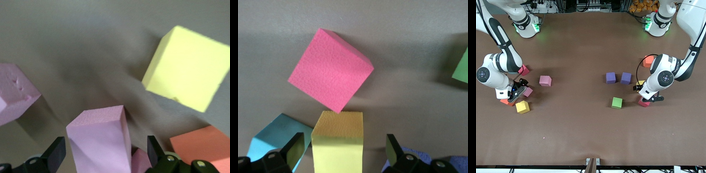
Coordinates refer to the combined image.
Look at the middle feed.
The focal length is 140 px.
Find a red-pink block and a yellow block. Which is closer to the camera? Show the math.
Red-pink block: pixel (329, 68), depth ≈ 12.8 cm
Yellow block: pixel (338, 138), depth ≈ 15.4 cm
Compare the depths: 12.8 < 15.4
Closer: red-pink block
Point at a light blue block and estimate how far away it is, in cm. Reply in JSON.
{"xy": [273, 135], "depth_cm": 17.9}
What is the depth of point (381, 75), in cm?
18.9
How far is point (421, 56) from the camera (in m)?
0.18
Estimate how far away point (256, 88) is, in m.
0.20
